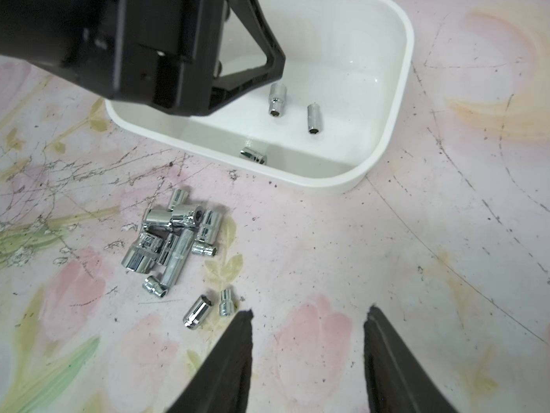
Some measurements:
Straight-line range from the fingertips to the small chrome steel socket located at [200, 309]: 15.3 cm.
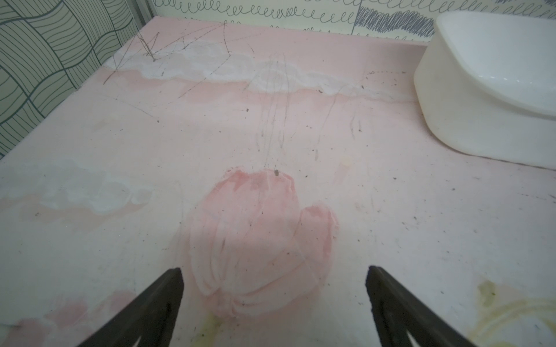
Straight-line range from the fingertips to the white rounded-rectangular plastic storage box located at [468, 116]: 19.9 cm.
